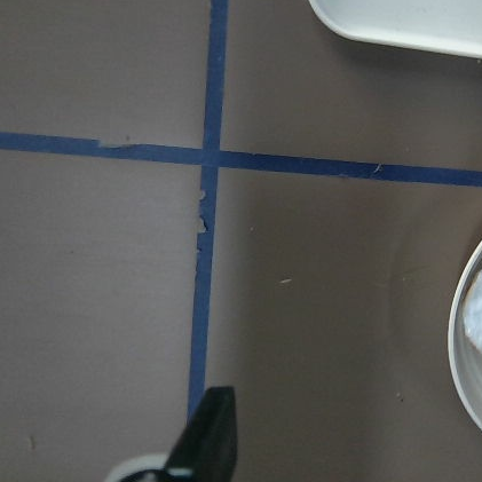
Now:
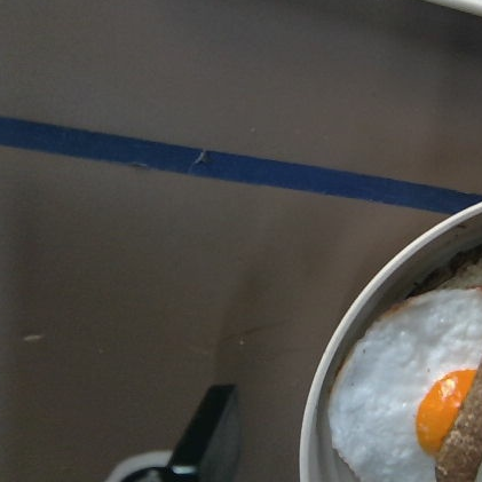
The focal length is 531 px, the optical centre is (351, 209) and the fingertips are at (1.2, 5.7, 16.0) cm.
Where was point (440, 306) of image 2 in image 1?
out of view
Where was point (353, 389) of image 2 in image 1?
[476, 300]
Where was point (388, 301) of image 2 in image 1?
out of view
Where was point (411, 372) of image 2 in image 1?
out of view
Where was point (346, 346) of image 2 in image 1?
[471, 275]
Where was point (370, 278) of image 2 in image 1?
[480, 235]
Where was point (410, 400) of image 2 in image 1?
out of view
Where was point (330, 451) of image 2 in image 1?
[462, 340]
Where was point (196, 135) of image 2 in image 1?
[374, 155]
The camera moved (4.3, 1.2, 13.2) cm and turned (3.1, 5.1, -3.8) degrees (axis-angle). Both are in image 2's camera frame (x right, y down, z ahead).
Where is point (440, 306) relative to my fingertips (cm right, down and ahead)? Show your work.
In image 1: out of view, so can't triangulate
Depth: about 19.2 cm
Right of the camera = (x - centre x) * depth / focal length = (440 - 351) * 19.2 / 531 = 3.2 cm
Down from the camera = (y - centre y) * depth / focal length = (306 - 209) * 19.2 / 531 = 3.5 cm
Offset = (right, down, depth) - fingertips = (3.2, 3.5, 19.2) - (1.2, 5.7, 16.0) = (2.0, -2.2, 3.2) cm
If I closed now, would that point be between the fingertips? no
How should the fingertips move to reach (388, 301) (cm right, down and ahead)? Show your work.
In image 1: out of view, so can't triangulate
Depth: about 20.0 cm
Right of the camera = (x - centre x) * depth / focal length = (388 - 351) * 20.0 / 531 = 1.4 cm
Down from the camera = (y - centre y) * depth / focal length = (301 - 209) * 20.0 / 531 = 3.5 cm
Offset = (right, down, depth) - fingertips = (1.4, 3.5, 20.0) - (1.2, 5.7, 16.0) = (0.2, -2.2, 4.0) cm
If I closed now, would that point be between the fingertips? no
